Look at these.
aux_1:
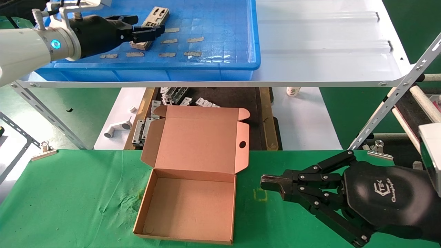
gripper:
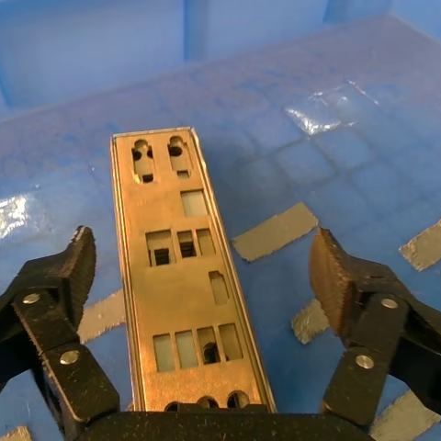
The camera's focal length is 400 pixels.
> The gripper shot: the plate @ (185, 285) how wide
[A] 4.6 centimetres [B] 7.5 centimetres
A
